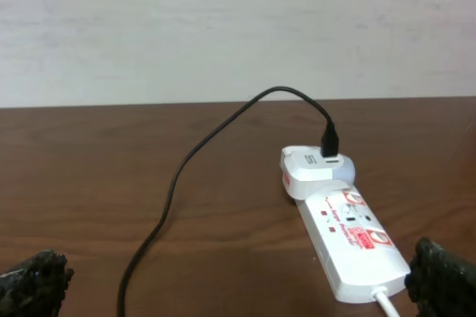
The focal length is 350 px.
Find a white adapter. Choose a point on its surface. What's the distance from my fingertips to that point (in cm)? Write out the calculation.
Where the fingertips would meet: pixel (226, 279), depth ≈ 9.5 cm
White adapter: pixel (362, 260), depth ≈ 28.2 cm
Forward = object depth - fingertip depth = 28.2 - 9.5 = 18.7 cm
Right of the fingertips ≈ 11.0 cm
Down from the fingertips ≈ 5.4 cm
Total distance = √(forward² + right² + down²) = √(18.7² + 11.0² + 5.4²) = 22.4 cm
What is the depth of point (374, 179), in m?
0.427
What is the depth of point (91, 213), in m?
0.365
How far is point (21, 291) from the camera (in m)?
0.079
